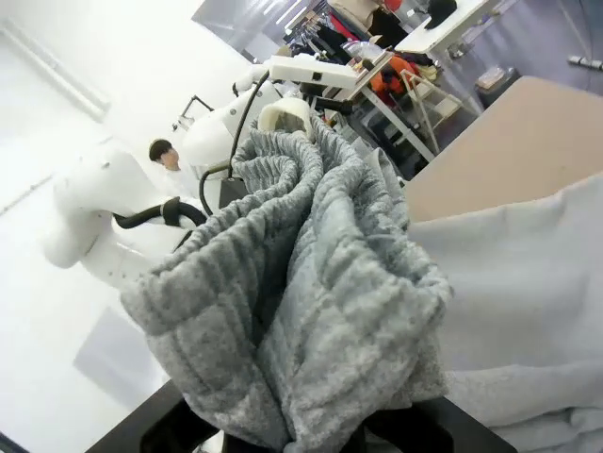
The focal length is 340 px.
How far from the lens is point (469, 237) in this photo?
1.510 feet

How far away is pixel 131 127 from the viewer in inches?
148.90

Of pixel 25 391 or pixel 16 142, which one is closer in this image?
pixel 25 391

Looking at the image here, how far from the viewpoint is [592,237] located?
0.999ft

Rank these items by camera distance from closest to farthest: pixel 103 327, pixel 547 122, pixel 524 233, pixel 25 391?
pixel 524 233 < pixel 547 122 < pixel 103 327 < pixel 25 391

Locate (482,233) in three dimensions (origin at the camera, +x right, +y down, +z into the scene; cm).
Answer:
(26.1, -0.3, 44.7)

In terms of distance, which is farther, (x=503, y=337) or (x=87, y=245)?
(x=87, y=245)

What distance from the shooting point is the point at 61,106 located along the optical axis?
132.70 inches

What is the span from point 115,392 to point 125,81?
13.194 ft

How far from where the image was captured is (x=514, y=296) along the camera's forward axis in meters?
0.352

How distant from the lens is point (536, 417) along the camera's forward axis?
24.0cm

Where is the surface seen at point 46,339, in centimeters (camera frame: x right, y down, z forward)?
(-199.1, 80.5, 204.8)

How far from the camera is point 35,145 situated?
284.7 centimetres

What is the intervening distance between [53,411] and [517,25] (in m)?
5.200

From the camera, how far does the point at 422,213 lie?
25.11 inches

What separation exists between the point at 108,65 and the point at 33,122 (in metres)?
1.163

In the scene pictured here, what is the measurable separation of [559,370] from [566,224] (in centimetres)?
20.1

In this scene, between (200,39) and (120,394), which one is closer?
(120,394)

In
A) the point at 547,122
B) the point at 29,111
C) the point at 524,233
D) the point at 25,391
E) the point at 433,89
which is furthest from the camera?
the point at 29,111

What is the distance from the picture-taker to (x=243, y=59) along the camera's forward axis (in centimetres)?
349.0

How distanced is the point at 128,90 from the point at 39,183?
5.272ft

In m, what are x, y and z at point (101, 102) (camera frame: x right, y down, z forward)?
(-2.534, -1.682, 3.569)

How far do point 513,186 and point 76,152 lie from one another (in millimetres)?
4141
